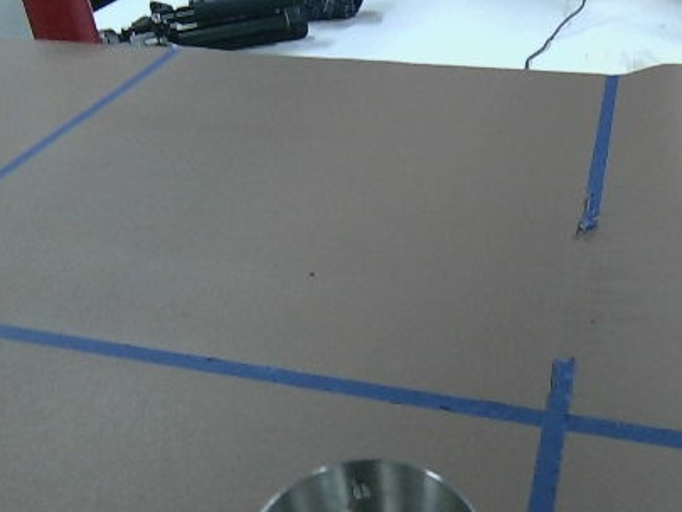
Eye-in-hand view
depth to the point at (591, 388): 34.1 cm
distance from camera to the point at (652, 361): 35.1 cm
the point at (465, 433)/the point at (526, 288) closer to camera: The point at (465, 433)
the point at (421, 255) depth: 44.3 cm
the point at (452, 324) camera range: 38.8 cm
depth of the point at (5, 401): 37.3 cm
